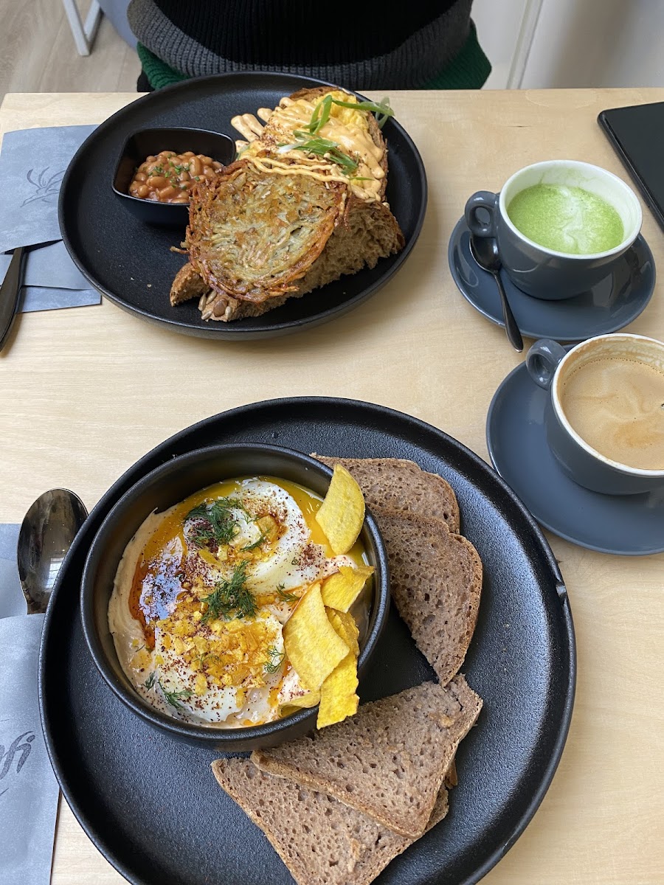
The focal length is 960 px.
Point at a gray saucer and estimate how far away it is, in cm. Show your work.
Pixel: (566, 313)
Endpoints: (457, 286), (647, 302)
Span in the image = √((647 - 457)² + (302 - 286)²) = 191 px
Real span ≈ 13.1 cm
Distance = focal length × real span / span in the image = 960 × 13.1 / 191 = 65.8 cm
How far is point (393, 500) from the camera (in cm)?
55.8
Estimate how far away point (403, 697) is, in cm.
51.3
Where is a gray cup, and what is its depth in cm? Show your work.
Pixel: (543, 259)
Endpoints: (474, 234), (640, 217)
Span in the image = √((640 - 474)² + (234 - 217)²) = 167 px
Real span ≈ 11.2 cm
Distance = focal length × real span / span in the image = 960 × 11.2 / 167 = 64.4 cm
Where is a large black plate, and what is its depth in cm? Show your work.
Pixel: (147, 248)
Endpoints: (59, 209), (423, 214)
Span in the image = √((423 - 59)² + (214 - 209)²) = 364 px
Real span ≈ 26.9 cm
Distance = focal length × real span / span in the image = 960 × 26.9 / 364 = 70.9 cm
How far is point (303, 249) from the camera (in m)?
0.64
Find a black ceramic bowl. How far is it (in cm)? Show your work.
Pixel: (163, 499)
Endpoints: (173, 733), (237, 446)
Span in the image = √((237 - 173)² + (733 - 446)²) = 294 px
Real span ≈ 15.5 cm
Distance = focal length × real span / span in the image = 960 × 15.5 / 294 = 50.6 cm
